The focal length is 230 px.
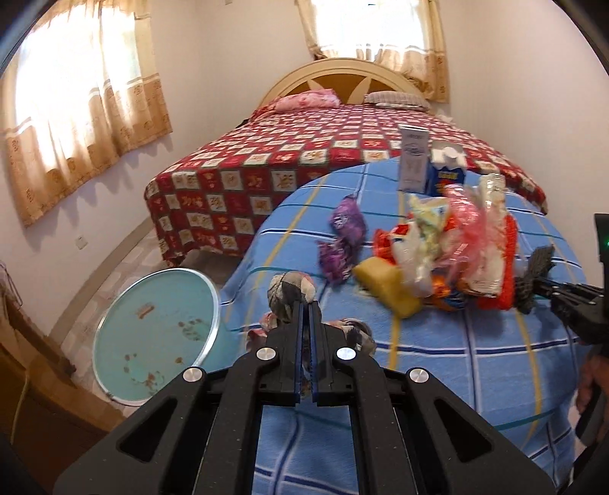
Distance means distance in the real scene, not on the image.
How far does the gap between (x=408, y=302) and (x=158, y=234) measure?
3.846 ft

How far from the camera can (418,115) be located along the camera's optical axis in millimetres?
1428

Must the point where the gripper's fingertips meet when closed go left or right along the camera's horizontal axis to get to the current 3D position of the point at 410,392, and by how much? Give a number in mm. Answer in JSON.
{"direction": "right", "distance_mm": 32}

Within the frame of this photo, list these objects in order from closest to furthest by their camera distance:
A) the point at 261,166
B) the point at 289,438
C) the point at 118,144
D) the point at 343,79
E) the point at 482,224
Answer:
the point at 289,438 → the point at 482,224 → the point at 261,166 → the point at 118,144 → the point at 343,79

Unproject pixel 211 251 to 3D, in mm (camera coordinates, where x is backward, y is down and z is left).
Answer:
(-1059, 3, 445)

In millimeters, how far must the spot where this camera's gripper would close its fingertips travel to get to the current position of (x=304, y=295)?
13

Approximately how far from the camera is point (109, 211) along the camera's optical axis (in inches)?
50.59

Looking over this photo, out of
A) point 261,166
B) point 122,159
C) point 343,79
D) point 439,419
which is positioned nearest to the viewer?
point 439,419

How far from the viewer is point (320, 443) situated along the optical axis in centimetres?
14.8

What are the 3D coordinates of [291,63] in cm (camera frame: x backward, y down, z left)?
(-199.0, -206.2, 14.5)

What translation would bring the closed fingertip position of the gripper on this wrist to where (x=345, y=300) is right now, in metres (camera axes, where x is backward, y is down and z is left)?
(-0.105, 0.017, -0.042)

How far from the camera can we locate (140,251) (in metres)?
1.476

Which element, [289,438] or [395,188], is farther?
[395,188]

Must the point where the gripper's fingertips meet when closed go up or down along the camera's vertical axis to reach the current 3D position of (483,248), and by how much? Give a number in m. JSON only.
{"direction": "up", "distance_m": 0.037}

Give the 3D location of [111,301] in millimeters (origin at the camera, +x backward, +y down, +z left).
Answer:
(-1090, 323, 1229)

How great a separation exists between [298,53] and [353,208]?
262.3 cm

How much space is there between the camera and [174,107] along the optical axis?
5.672 ft

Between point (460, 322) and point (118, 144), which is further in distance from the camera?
point (118, 144)

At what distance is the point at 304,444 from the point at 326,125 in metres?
1.292

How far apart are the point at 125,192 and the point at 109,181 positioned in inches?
7.14

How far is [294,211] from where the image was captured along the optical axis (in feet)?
1.254

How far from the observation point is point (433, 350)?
174 mm

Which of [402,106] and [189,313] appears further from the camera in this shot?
[402,106]

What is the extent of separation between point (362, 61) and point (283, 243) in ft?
8.334

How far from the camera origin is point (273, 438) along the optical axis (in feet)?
0.535

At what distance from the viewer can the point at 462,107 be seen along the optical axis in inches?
71.24

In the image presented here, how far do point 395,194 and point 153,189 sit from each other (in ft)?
3.306
